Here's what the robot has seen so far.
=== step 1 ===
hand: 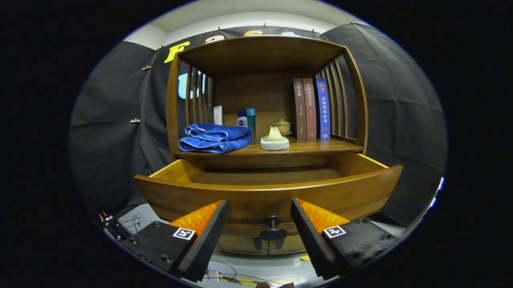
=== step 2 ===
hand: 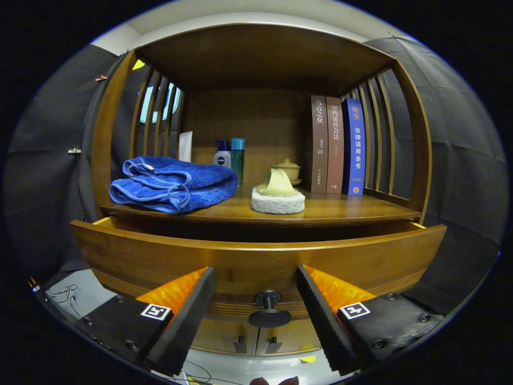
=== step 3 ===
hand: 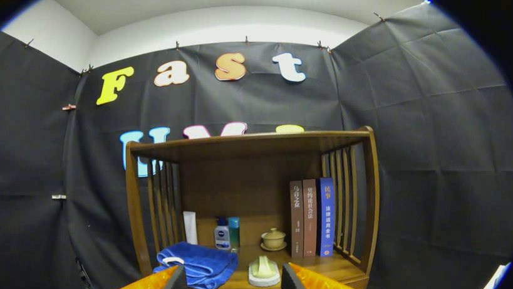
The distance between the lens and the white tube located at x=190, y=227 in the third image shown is 63 centimetres.
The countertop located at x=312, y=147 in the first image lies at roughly 33 centimetres from the camera.
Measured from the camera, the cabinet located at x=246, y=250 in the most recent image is 61 centimetres away.
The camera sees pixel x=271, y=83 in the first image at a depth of 59 centimetres.
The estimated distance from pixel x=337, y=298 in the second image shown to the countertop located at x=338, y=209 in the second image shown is 18 centimetres.
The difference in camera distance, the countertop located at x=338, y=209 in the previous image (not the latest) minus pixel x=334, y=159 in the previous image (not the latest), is -12 centimetres.
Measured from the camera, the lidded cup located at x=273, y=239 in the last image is 60 centimetres away.
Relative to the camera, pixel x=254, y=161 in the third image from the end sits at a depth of 45 centimetres.
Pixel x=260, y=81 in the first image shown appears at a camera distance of 59 centimetres.
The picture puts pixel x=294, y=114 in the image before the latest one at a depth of 51 centimetres.
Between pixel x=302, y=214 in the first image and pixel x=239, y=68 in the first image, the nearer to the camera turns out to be pixel x=302, y=214 in the first image.
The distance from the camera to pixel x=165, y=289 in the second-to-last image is 9 centimetres.
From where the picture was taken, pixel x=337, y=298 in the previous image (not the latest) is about 8 centimetres away.
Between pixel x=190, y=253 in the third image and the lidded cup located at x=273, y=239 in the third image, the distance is 28 centimetres.
